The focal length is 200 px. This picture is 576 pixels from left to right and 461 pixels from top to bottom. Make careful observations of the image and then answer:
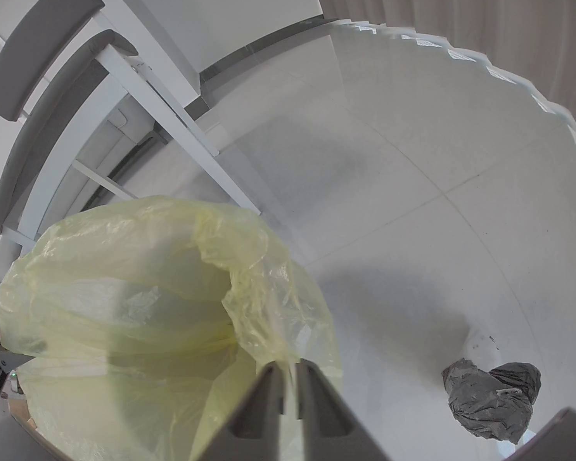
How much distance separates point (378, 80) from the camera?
0.600 metres

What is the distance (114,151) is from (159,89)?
0.740m

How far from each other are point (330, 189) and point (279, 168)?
16.7 centimetres

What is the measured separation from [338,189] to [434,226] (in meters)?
0.211

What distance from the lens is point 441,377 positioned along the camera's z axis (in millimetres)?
208

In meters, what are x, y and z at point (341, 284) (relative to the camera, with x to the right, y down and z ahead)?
(0.095, 0.094, 0.340)

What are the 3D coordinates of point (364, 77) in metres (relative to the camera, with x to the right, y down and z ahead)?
(0.280, -0.574, 0.634)

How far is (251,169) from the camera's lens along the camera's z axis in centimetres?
58.2

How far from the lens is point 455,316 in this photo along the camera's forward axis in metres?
0.244

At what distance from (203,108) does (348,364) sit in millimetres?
1261

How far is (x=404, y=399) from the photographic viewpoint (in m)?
0.214

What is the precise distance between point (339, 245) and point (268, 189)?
0.788 ft

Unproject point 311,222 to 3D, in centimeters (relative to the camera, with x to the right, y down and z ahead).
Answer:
(4.9, -1.8, 42.3)

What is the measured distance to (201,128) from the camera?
90.5 centimetres

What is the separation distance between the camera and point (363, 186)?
1.368ft

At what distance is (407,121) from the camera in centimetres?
46.3

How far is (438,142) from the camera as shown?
40.1cm

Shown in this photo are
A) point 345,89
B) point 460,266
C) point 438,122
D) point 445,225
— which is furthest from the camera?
point 345,89

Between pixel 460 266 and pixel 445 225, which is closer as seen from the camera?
pixel 460 266

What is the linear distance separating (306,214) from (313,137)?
0.262 m

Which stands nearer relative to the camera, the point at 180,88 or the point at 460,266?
the point at 460,266

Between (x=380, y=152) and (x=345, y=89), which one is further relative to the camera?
(x=345, y=89)

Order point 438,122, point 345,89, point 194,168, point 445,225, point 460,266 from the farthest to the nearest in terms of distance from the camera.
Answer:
1. point 194,168
2. point 345,89
3. point 438,122
4. point 445,225
5. point 460,266
